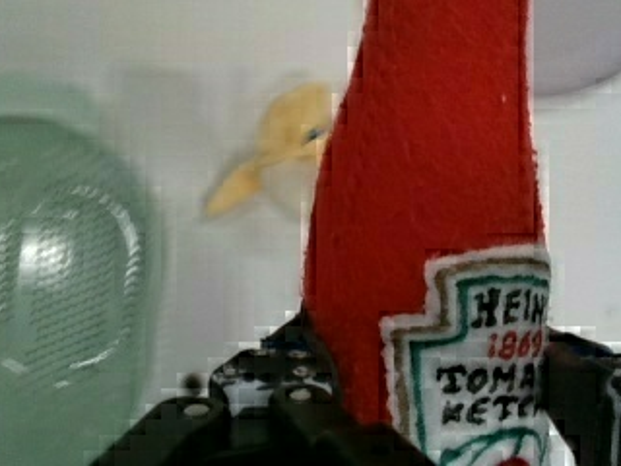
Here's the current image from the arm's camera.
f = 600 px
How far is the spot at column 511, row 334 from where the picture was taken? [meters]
~0.160 meters.
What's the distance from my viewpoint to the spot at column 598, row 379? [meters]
~0.125 meters.
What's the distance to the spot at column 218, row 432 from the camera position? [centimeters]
~10.0 centimeters.
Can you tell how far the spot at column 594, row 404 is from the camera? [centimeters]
~12.6 centimeters.
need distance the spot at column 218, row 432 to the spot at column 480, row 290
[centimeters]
~8.4 centimeters.
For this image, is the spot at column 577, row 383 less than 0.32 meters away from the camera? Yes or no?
Yes.
